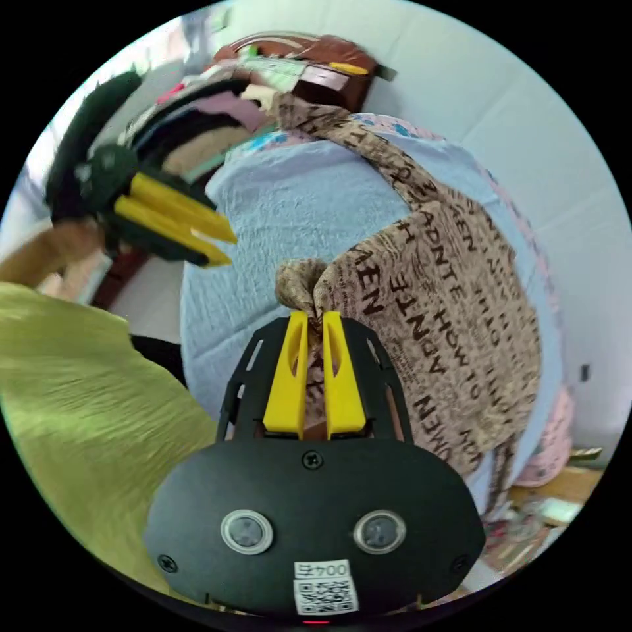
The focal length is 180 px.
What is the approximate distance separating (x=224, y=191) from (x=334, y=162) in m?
0.225

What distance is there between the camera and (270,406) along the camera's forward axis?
0.065 m

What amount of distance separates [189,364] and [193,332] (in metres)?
0.050

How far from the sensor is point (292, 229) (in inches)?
10.65

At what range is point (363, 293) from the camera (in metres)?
0.239

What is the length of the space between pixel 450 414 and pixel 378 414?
306 millimetres

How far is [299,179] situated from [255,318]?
27.1 centimetres

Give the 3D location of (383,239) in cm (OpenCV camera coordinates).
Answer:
(9.9, -11.7, 24.0)

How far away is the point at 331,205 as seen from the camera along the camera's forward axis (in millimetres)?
282

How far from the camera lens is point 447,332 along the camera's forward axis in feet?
0.856

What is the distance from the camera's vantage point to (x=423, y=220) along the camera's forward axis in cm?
26.1

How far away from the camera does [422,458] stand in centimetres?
4.2

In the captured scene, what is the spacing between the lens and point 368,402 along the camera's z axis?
0.067 metres

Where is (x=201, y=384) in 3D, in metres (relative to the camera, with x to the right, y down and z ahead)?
(-0.173, 0.097, 0.238)

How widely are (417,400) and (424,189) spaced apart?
384 mm

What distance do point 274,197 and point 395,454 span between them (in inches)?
14.09

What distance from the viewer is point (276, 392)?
0.071 meters

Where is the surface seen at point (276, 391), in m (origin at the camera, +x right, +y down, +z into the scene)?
(-0.016, 0.029, 0.071)
